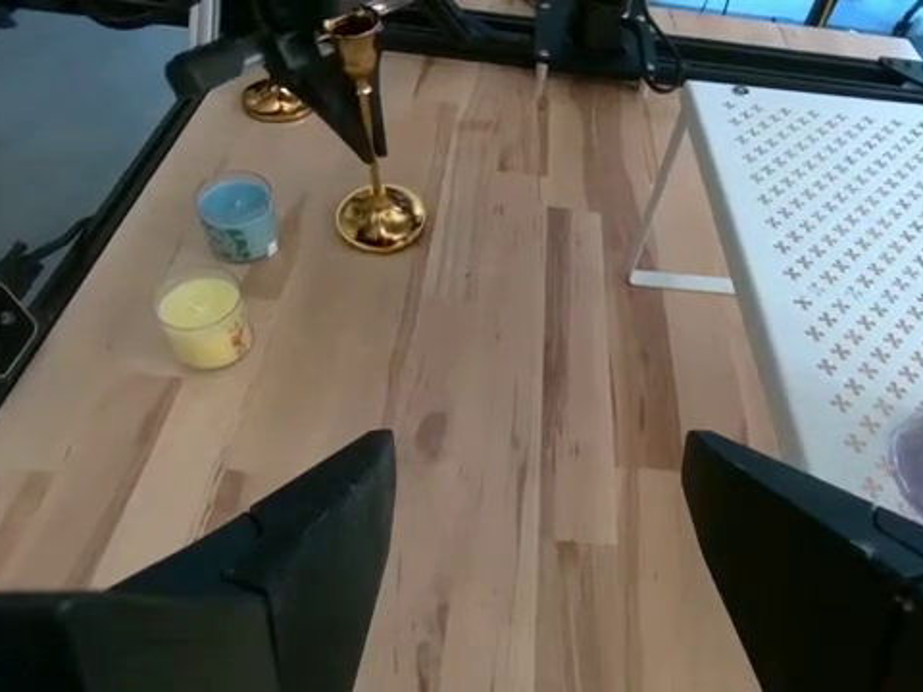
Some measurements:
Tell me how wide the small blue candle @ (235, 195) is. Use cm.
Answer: 4.8 cm
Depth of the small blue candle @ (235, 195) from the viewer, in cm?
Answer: 43.4 cm
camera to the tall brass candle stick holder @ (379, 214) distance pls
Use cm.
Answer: 46.7 cm
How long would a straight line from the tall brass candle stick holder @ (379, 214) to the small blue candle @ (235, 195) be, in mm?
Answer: 101 mm
